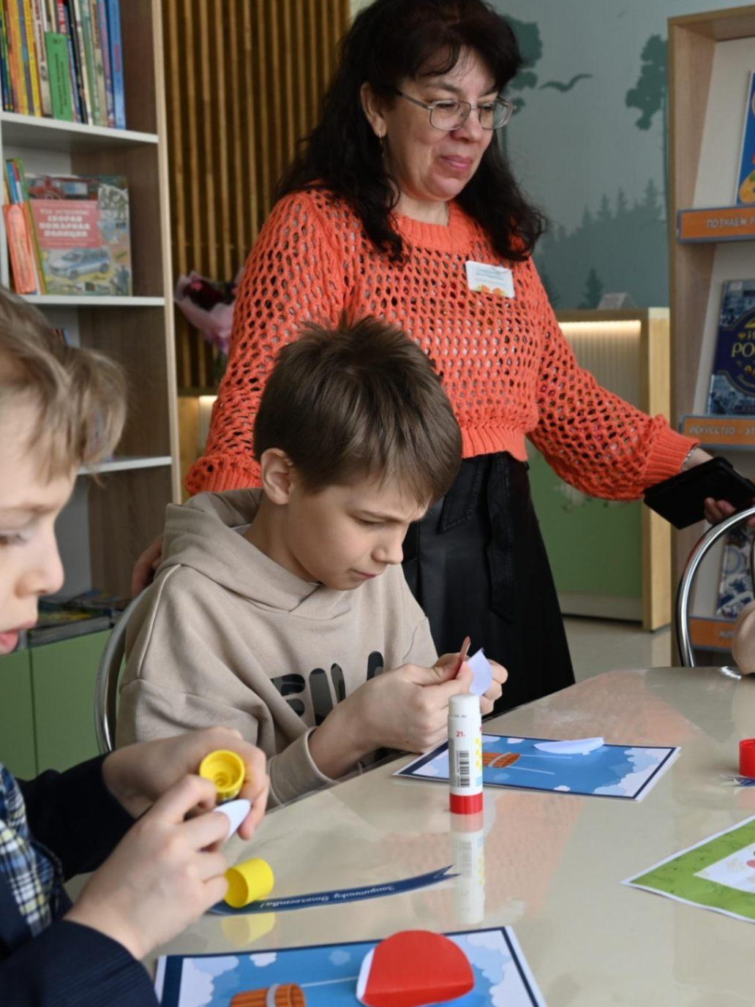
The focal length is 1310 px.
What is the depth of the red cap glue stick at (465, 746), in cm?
120.0
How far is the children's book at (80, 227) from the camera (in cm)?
343.6
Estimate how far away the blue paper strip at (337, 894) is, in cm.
100.9
